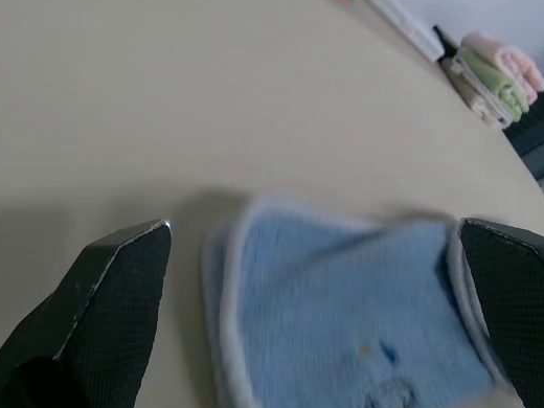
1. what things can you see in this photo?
a blue cloth, two black gripper fingers, a pale tabletop, a white object at the top edge, and a stack of pink, green and beige cloths.
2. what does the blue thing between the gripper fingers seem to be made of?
soft, fuzzy fabric
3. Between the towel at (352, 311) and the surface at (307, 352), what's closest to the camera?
The surface at (307, 352)
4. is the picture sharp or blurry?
pretty blurry
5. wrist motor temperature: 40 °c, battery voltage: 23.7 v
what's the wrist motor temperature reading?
40 °c
